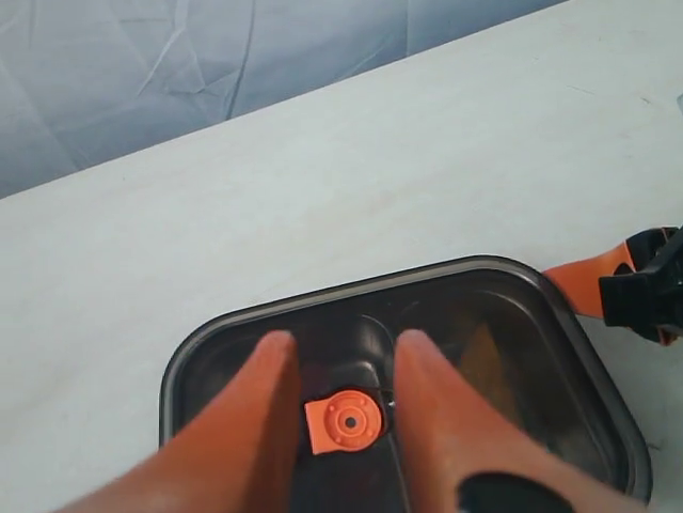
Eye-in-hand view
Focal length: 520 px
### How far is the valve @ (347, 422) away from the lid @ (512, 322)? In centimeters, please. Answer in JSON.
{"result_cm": 12.5}

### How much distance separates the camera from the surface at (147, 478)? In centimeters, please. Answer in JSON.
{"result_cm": 6.5}

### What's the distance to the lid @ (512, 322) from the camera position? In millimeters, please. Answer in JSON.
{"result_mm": 329}

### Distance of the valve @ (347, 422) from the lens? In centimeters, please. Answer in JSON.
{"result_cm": 27.5}

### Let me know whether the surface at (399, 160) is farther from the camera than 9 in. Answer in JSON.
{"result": true}

